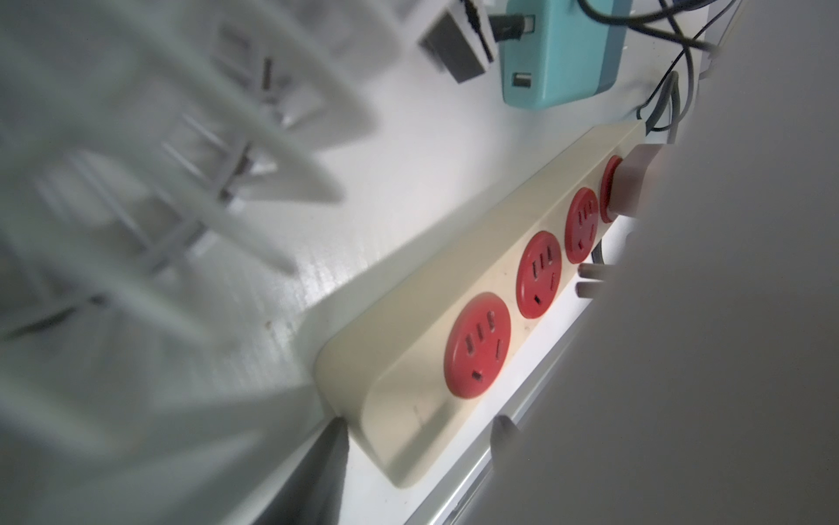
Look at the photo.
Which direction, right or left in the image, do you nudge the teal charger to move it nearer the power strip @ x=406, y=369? Left
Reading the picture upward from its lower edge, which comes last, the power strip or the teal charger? The teal charger
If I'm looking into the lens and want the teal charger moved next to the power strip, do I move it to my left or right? Right
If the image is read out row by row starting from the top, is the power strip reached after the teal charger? Yes
